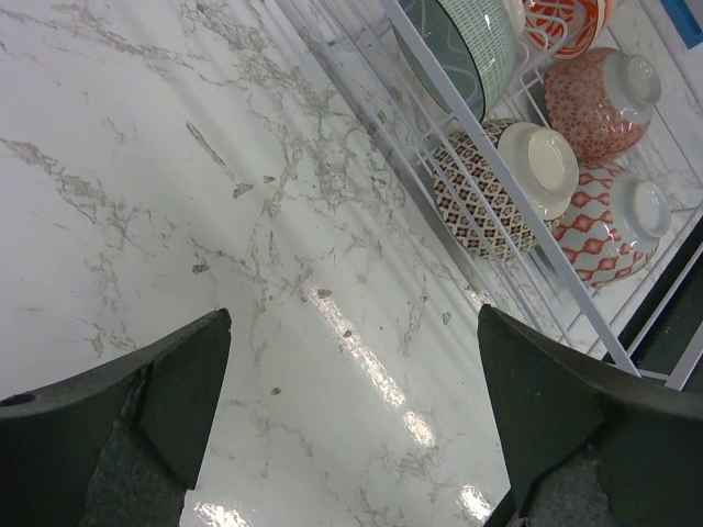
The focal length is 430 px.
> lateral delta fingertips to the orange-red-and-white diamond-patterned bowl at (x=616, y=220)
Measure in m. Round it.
Right by 0.21 m.
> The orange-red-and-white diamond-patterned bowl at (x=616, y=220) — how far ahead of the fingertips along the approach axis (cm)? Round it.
Approximately 16 cm.
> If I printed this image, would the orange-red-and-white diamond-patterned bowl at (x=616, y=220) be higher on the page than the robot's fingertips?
Yes.
